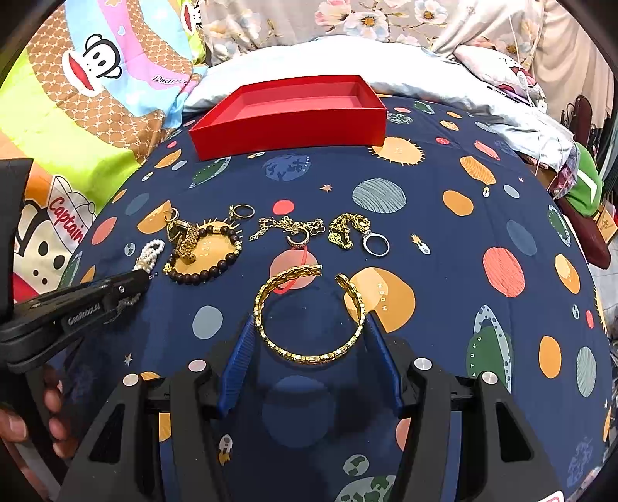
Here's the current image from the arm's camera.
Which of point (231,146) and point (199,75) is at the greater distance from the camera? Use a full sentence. Of point (231,146) and point (199,75), the one farther from the camera is point (199,75).
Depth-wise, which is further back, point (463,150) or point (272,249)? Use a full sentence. Between point (463,150) and point (272,249), the object deeper in the scene is point (463,150).
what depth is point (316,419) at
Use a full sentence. Along the camera's viewing axis, point (316,419) is 112 mm out.
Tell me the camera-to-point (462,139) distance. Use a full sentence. The estimated depth of point (462,139) from the camera is 281 mm.
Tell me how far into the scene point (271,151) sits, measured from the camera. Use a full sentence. The z-distance from the camera to point (271,151) is 272 mm.
